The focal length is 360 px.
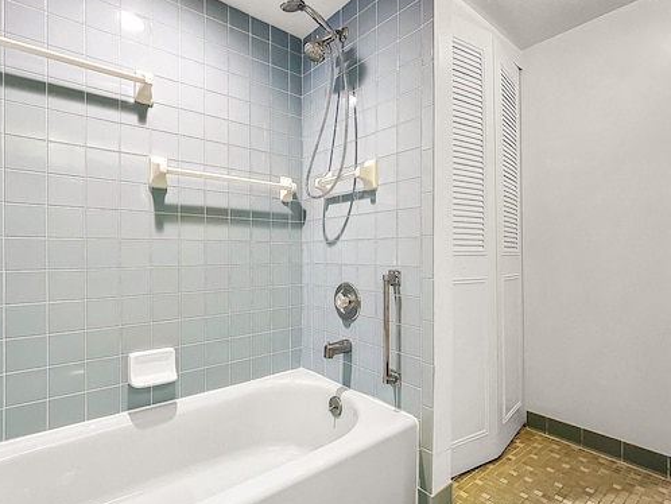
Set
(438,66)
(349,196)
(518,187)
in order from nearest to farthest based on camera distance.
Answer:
(438,66) < (349,196) < (518,187)

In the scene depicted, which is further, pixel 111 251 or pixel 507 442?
pixel 507 442

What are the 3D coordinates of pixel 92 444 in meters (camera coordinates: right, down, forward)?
(-0.93, 0.73, 1.36)

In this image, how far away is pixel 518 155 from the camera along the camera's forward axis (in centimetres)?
226

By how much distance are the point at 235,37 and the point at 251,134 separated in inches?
19.2

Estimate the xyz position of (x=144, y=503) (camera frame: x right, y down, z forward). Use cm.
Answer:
(-75, 99, 141)

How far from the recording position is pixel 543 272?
7.31 feet

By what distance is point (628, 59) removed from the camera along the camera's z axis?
6.29 feet

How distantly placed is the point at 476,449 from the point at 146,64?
2376 mm

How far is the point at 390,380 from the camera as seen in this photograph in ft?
5.06

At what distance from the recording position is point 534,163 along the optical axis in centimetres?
227

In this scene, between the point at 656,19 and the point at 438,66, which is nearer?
the point at 438,66

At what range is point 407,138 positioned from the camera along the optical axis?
154cm

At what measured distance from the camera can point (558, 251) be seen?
7.12 feet

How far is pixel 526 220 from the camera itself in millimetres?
2303

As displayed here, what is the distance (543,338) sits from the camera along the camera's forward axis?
2.24 metres

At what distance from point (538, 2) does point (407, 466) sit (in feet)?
7.56

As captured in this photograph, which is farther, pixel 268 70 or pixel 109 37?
pixel 268 70

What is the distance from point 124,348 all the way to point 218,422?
0.55m

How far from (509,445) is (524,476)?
12.4 inches

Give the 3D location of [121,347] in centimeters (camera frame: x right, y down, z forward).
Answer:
(-90, 40, 149)

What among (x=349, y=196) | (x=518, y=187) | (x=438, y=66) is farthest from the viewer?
(x=518, y=187)

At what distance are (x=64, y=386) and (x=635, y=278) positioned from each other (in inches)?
105
